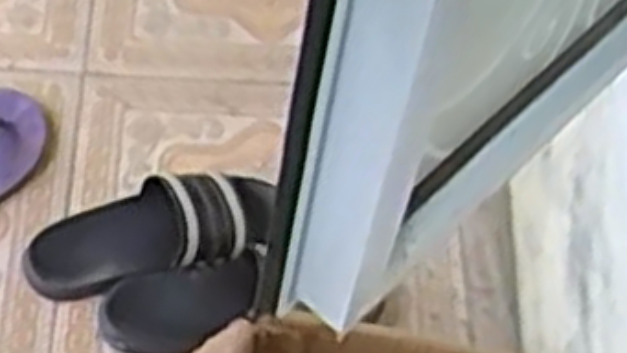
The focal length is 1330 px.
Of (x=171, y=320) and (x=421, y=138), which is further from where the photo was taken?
(x=171, y=320)

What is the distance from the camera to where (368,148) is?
0.556 meters

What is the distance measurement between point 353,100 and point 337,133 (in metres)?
0.016

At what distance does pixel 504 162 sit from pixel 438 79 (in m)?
0.073

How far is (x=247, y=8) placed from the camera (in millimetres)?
1599

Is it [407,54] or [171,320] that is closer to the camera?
[407,54]

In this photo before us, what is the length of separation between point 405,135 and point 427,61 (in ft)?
0.117

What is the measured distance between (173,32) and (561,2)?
1.001 meters

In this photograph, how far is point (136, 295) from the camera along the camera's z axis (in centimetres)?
129.1

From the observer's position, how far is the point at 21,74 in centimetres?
147.5

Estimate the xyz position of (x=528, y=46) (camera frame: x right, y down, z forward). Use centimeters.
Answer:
(9.0, -5.4, 56.9)

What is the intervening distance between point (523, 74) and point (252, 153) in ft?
2.776

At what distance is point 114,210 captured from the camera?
4.349ft

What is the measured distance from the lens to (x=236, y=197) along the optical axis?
1.364 m

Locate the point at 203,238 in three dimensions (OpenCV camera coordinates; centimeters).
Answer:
(-10.9, 6.1, 130.9)

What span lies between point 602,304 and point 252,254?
38.1 cm

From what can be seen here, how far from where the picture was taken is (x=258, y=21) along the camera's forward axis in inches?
62.49

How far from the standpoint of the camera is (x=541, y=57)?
1.958ft

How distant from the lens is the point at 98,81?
4.811 feet

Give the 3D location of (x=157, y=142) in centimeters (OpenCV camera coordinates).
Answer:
(-16.9, -3.7, 142.9)
